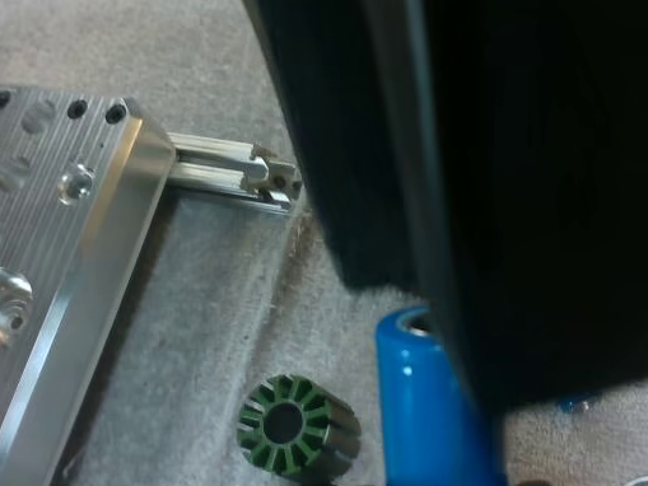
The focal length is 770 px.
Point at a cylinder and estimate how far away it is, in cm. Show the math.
Location: (436, 456)
Edge pixels: (385, 458), (495, 448)
Size in the image = sqrt((495 - 385)^2 + (458 - 448)^2) = 110 px
Actual size ≈ 1.3 cm
Distance = focal length * actual size / size in the image = 770 * 1.3 / 110 = 9.1 cm
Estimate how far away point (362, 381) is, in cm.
34.2
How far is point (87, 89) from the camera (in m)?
0.437
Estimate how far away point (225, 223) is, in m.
0.386
